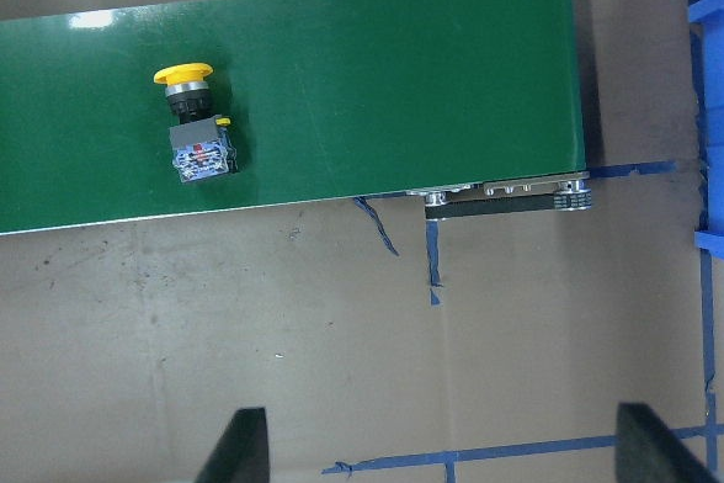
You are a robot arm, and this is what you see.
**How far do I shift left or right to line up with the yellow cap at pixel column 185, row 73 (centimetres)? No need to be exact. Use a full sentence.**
In the left-right direction, the yellow cap at pixel column 185, row 73 is displaced from the claw by 16 cm to the left.

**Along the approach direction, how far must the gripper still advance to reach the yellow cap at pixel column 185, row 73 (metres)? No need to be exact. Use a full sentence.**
In the pointing direction, the distance still to close between the jaws and the yellow cap at pixel column 185, row 73 is 0.25 m.

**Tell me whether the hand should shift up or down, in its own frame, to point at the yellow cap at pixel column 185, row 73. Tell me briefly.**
Move up.

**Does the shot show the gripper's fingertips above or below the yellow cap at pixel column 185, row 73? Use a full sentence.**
In the shot, the gripper's fingertips are below the yellow cap at pixel column 185, row 73.

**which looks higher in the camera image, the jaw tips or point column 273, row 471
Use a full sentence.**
The jaw tips are higher in the camera image.

